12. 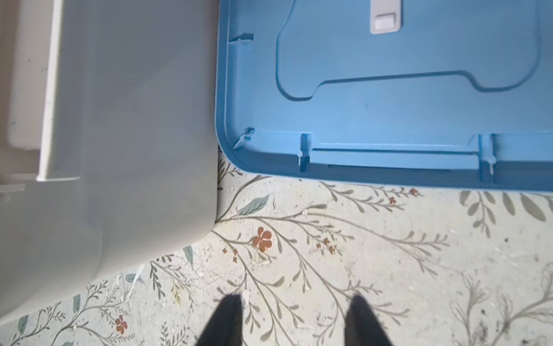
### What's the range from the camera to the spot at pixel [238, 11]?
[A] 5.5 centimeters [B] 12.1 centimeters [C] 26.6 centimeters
C

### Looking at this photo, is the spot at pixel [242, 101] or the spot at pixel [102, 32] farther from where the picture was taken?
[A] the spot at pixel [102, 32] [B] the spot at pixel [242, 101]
B

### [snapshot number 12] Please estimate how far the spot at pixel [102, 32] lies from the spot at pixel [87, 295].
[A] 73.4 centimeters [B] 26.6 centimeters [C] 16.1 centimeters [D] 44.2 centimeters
B

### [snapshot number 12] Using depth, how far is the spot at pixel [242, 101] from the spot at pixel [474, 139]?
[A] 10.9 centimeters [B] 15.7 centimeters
B

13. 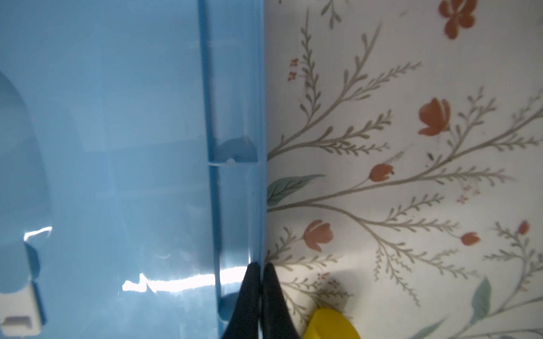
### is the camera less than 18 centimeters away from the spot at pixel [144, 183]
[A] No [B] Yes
B

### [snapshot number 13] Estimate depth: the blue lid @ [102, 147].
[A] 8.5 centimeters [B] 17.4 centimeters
A

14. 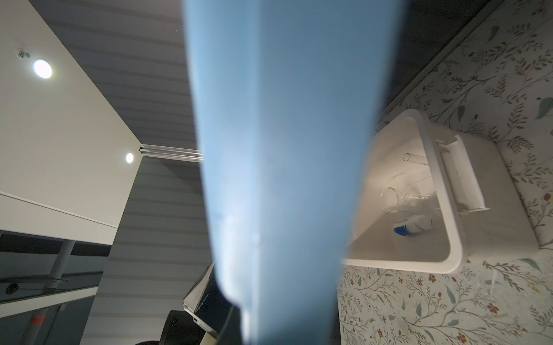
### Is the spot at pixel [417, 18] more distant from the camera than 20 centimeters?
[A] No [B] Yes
B

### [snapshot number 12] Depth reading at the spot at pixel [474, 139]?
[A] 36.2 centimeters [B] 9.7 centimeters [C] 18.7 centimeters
C

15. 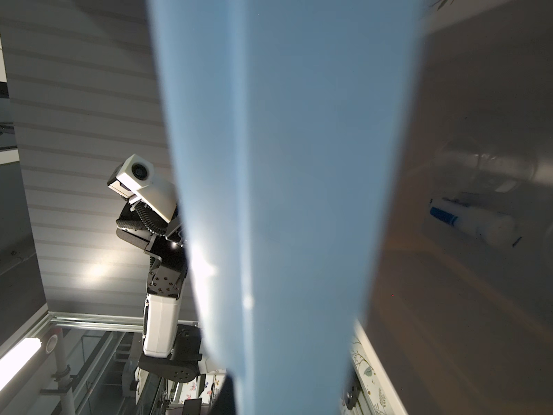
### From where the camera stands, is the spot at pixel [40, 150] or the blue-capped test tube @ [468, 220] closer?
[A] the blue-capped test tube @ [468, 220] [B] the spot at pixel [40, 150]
A

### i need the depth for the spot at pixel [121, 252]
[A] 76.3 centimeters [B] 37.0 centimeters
A

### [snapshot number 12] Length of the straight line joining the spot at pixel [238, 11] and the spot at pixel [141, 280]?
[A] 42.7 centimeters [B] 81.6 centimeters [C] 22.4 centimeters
C

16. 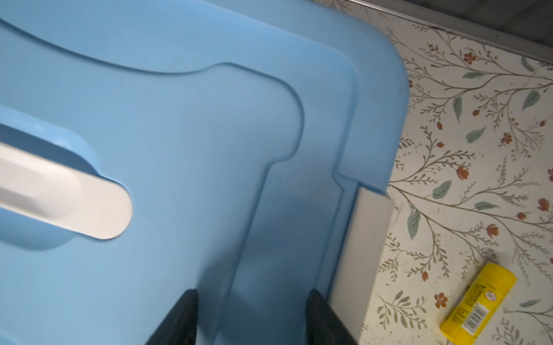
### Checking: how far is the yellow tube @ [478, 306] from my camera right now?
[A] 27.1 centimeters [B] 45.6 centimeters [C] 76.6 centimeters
A

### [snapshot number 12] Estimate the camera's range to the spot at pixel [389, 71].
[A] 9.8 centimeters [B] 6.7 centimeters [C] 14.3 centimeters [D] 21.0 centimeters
D

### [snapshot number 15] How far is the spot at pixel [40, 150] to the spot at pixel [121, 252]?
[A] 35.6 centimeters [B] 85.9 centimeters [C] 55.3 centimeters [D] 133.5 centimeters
A

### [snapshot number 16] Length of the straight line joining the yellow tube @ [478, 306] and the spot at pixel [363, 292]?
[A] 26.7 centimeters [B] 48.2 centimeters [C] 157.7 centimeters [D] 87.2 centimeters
A

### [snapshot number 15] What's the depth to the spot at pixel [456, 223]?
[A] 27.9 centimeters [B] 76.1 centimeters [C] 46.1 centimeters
A

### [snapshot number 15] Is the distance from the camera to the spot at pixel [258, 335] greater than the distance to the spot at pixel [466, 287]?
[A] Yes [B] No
B

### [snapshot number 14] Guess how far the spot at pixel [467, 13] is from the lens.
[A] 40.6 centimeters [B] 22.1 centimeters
A

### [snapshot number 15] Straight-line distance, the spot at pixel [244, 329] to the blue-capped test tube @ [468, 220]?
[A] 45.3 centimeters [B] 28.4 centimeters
B

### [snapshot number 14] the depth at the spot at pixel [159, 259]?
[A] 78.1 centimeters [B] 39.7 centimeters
A

